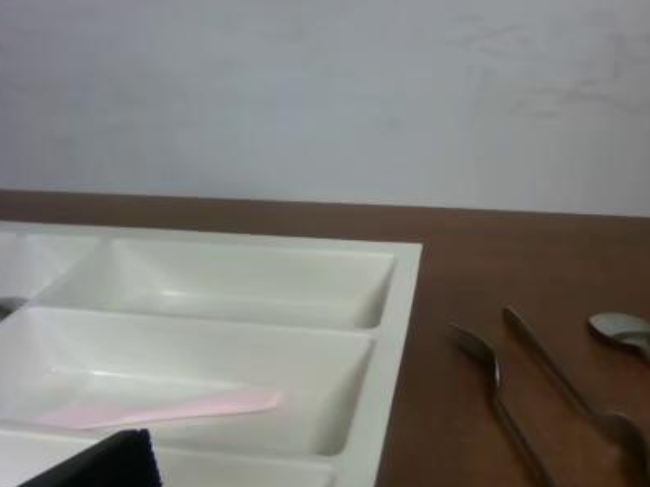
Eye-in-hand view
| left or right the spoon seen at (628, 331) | right |
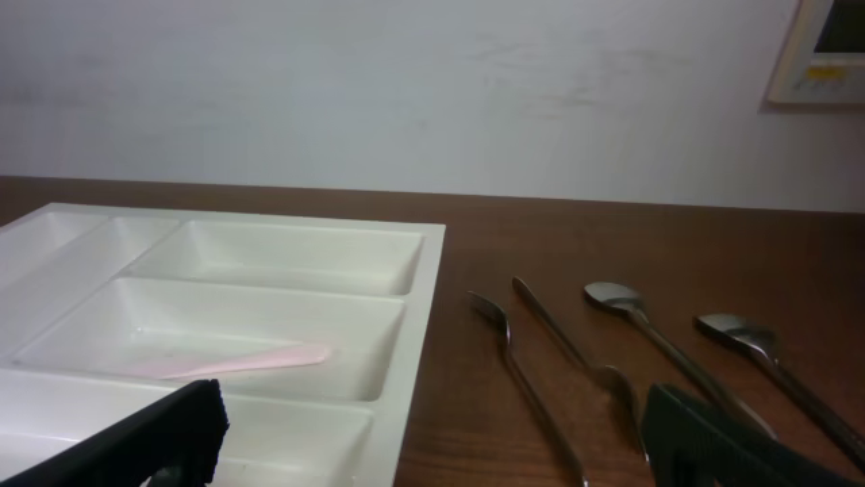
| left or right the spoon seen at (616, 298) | right |
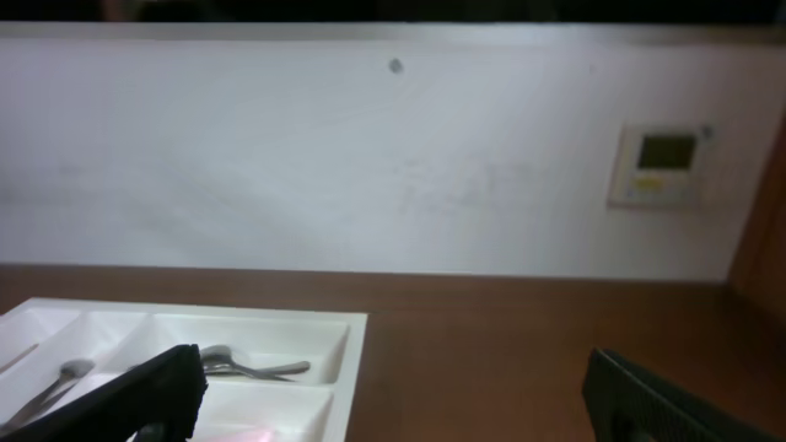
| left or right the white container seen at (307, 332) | left |
